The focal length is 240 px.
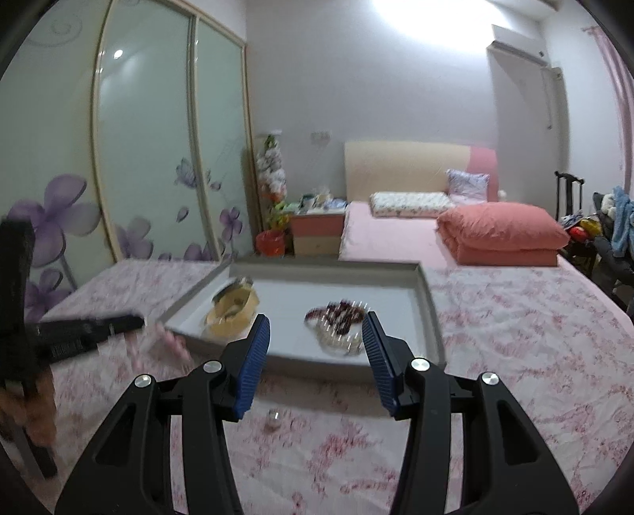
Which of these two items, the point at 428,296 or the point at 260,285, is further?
the point at 260,285

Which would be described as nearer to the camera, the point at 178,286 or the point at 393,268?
the point at 393,268

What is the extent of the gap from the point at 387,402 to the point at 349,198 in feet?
7.015

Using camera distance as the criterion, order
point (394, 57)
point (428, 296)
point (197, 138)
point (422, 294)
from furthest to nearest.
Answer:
point (394, 57)
point (197, 138)
point (422, 294)
point (428, 296)

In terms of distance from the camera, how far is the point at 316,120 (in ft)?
6.437

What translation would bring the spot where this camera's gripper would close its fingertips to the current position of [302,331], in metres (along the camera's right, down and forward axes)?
(-0.018, 0.052, 0.151)

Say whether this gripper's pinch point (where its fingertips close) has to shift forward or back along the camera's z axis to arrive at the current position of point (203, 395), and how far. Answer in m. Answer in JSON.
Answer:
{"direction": "back", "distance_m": 0.069}

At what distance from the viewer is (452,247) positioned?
3.741 ft

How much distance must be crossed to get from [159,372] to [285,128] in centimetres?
225.1

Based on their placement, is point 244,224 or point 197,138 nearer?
point 197,138

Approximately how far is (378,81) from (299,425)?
236.7 cm

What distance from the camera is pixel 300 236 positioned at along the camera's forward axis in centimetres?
205.1

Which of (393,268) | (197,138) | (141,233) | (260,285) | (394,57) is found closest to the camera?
(393,268)

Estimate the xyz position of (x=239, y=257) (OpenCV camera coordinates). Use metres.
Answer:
(-0.139, 0.000, 0.425)

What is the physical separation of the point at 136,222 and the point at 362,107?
194.5cm

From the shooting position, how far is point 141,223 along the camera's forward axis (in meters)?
1.002

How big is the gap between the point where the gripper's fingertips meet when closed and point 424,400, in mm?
78

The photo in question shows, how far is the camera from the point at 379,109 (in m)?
1.820

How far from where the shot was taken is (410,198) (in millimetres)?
1788

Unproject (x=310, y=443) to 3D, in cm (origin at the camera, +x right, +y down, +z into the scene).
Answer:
(-0.5, 14.6, 15.0)

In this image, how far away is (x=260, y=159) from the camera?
6.555 feet

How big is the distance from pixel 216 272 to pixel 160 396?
1.131 feet

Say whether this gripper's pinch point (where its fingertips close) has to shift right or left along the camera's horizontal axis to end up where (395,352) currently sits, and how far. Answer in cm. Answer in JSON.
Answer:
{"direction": "right", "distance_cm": 2.9}

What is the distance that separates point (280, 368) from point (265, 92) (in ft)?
7.965

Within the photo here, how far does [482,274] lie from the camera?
358 mm

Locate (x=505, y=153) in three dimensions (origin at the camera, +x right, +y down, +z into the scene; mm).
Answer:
(1837, -1009, 1686)

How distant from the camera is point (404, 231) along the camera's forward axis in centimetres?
143.1
